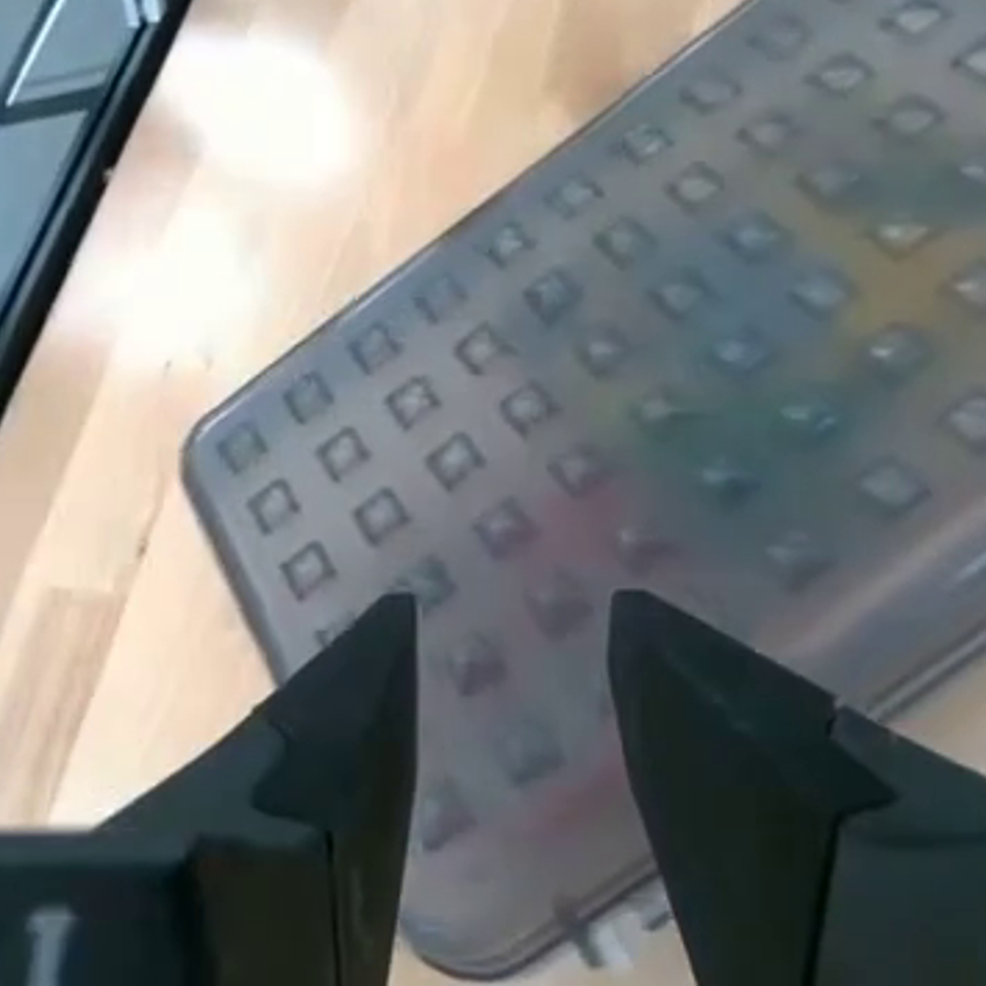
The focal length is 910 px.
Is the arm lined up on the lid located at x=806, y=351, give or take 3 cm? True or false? false
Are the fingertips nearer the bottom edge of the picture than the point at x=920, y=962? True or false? False.
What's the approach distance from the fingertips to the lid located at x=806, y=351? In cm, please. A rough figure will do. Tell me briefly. Close to 5 cm.
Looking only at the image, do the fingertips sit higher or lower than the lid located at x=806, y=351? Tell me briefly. In the image, the fingertips appear lower than the lid located at x=806, y=351.
